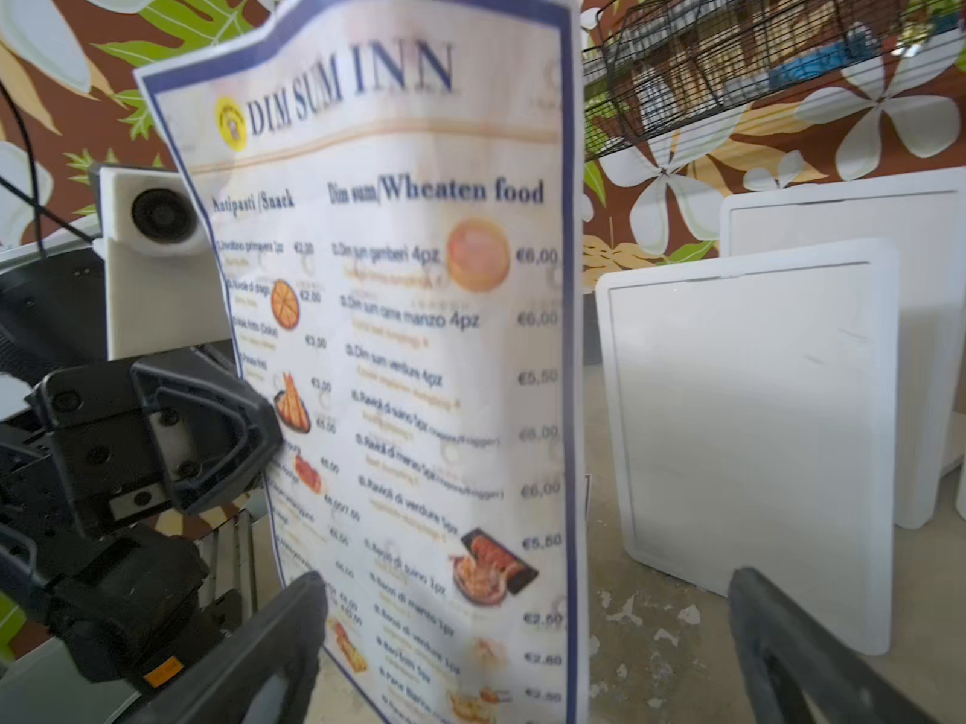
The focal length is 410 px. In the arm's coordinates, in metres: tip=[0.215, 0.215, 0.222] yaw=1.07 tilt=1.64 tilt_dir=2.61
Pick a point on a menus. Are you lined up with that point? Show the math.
Menus: at (373, 137)
Going straight down, the gripper lands at: (528, 592)
Error right in the image ≈ 0.003 m
Error up in the image ≈ 0.013 m
Image right, in the arm's axes = (cos(yaw), sin(yaw)) = (cos(1.07), sin(1.07)) = (0.480, 0.877)
Image up, in the arm's axes = (-sin(yaw), cos(yaw)) = (-0.877, 0.480)
Move = error right · image right + error up · image up = 0.003 · (0.480, 0.877) + 0.013 · (-0.877, 0.480) = (-0.010, 0.009) m
Goal = tip + move = (0.215, 0.215) + (-0.010, 0.009) = (0.205, 0.224) m
Distance to move = √((-0.010)² + 0.009²) = 0.013 m
Lined up (within 0.02 m)? 0.013 < 0.02, so yes
